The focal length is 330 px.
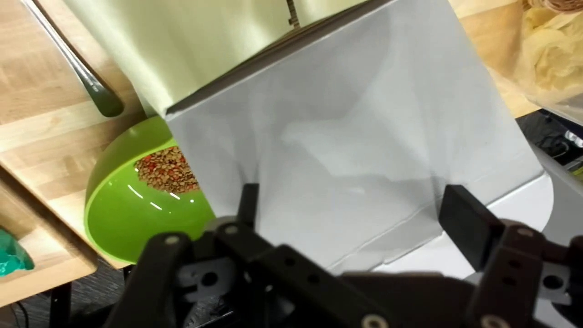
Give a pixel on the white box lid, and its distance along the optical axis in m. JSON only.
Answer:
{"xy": [346, 150], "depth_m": 0.165}

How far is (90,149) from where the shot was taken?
332 mm

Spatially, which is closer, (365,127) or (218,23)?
(218,23)

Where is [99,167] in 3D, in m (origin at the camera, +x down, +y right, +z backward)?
(0.003, -0.157, -0.274)

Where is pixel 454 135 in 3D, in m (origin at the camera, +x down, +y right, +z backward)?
(-0.014, 0.081, -0.166)

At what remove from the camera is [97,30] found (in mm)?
125

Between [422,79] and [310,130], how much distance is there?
62 mm

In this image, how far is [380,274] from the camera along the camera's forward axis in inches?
3.81

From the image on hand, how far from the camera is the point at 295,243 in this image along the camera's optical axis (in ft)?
0.536

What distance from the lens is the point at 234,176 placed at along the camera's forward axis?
0.536 ft

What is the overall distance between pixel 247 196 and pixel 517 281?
0.312 ft

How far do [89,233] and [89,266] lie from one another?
8.34 inches

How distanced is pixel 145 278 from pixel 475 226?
12.1cm

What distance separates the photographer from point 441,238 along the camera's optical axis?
0.165m

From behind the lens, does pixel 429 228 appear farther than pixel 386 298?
Yes

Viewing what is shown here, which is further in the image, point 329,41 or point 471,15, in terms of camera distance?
point 471,15

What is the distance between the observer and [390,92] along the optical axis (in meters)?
0.166

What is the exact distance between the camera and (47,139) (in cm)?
30.9
